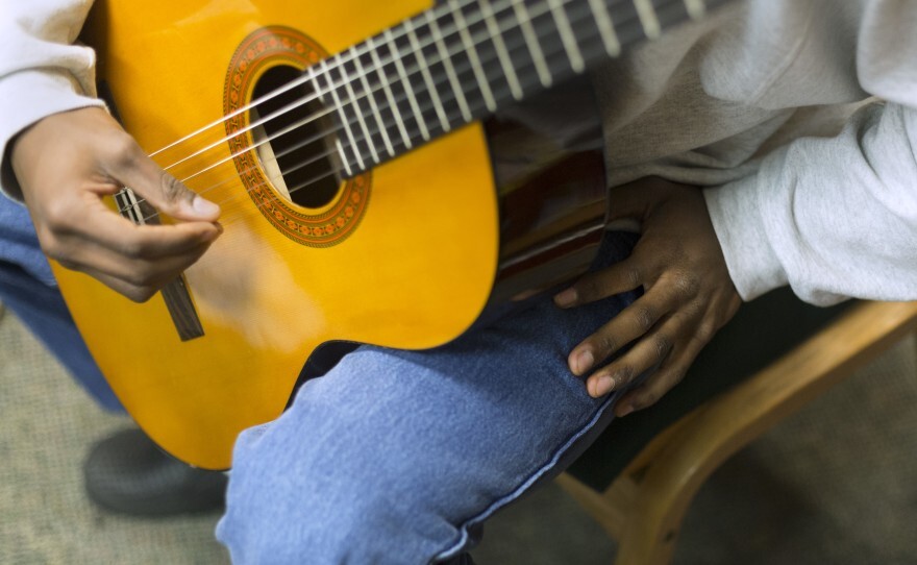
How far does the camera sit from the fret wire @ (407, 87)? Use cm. approx. 63.3 centimetres
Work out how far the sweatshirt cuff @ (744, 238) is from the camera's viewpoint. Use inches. approx. 29.2 inches
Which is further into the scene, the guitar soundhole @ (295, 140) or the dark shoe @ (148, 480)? the dark shoe
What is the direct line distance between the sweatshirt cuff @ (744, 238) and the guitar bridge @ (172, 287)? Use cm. approx. 35.7 centimetres
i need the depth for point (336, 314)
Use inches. approx. 28.6 inches
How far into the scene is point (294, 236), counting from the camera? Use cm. approx. 72.6 centimetres
